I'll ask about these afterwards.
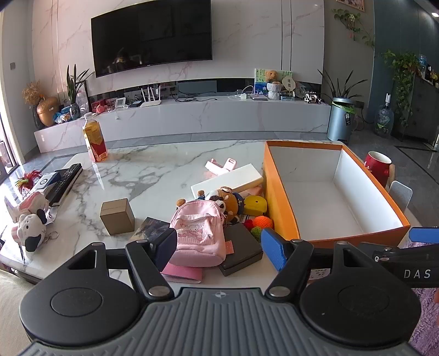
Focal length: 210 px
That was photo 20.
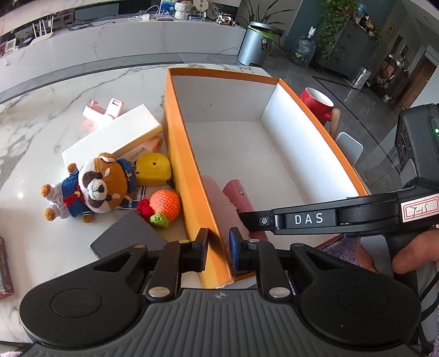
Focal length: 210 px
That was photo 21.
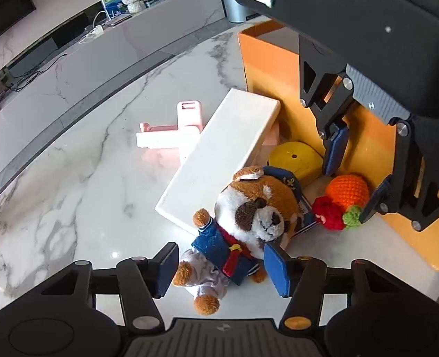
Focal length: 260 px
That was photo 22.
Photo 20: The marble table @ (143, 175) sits 549 mm from the camera.
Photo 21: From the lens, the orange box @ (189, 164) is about 175 mm away.
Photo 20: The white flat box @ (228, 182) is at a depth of 433 mm.
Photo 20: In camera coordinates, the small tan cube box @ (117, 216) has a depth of 347 mm.
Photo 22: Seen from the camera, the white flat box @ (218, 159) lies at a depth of 228 mm.
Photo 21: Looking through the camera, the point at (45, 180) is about 225 mm away.
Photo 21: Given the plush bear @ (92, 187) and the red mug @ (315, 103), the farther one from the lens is the red mug.
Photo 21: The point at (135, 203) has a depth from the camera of 246 mm.
